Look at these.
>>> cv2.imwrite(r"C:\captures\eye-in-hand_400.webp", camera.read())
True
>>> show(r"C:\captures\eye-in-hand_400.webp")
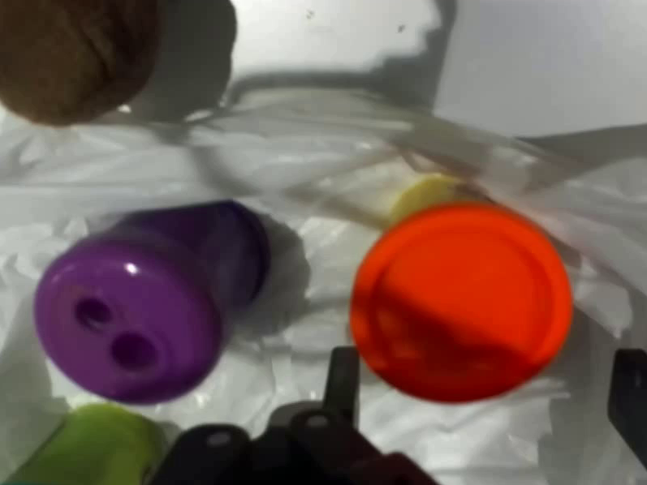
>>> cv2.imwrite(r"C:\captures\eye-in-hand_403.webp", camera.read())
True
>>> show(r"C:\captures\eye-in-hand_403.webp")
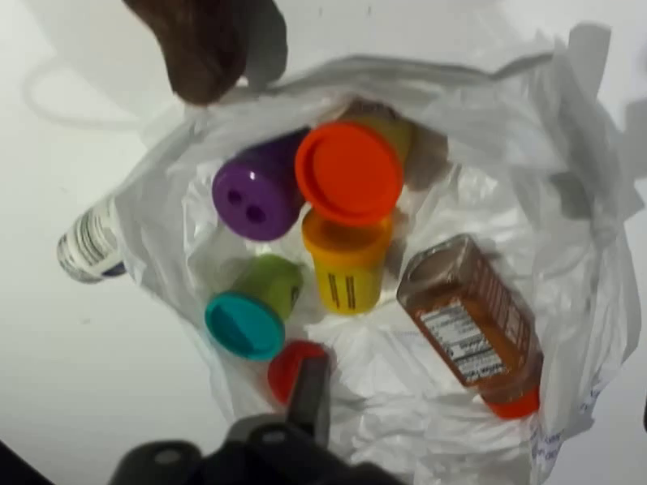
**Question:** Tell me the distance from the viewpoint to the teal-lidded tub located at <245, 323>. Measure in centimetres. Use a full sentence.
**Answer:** Seen from the camera, the teal-lidded tub located at <245, 323> lies at a depth of 37.1 centimeters.

